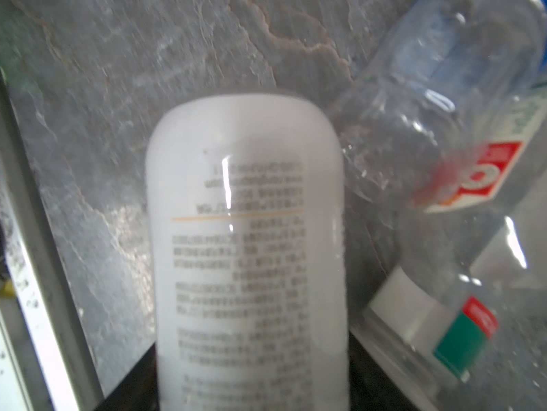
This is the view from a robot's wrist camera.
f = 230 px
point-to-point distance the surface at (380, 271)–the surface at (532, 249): 0.063 meters
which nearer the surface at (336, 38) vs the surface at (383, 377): the surface at (383, 377)
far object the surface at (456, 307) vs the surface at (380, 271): the surface at (380, 271)
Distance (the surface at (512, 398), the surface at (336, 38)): 0.243 meters
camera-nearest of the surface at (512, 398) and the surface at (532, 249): the surface at (532, 249)
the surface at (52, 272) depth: 0.103 meters
